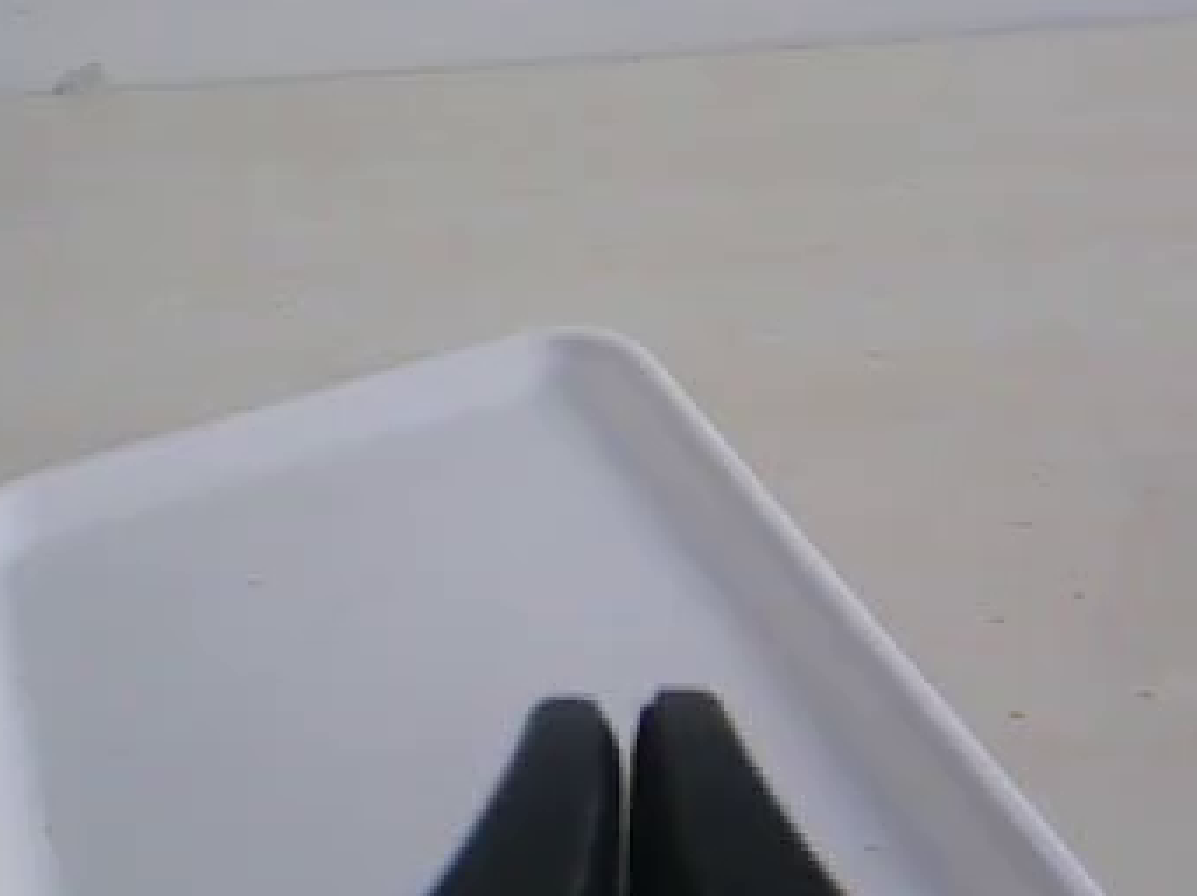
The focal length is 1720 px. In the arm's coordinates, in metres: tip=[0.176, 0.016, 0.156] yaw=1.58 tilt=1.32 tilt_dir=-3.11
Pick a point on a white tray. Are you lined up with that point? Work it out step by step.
White tray: pixel (225, 645)
Where the gripper would land if lowered vertically: below the picture
Error right in the picture ~ -0.111 m
Error up in the picture ~ 0.219 m
Picture right, in the arm's axes = (cos(yaw), sin(yaw)) = (cos(1.58), sin(1.58)) = (-0.009, 1.000)
Picture up, in the arm's axes = (-sin(yaw), cos(yaw)) = (-1.000, -0.009)
Move = error right * picture right + error up * picture up = -0.111 * (-0.009, 1.000) + 0.219 * (-1.000, -0.009) = (-0.218, -0.113) m
Target = tip + move = (0.176, 0.016) + (-0.218, -0.113) = (-0.042, -0.097) m
Distance to move = sqrt((-0.218)**2 + (-0.113)**2) = 0.246 m
Lined up (within 0.02 m)? 0.246 >= 0.02, so no
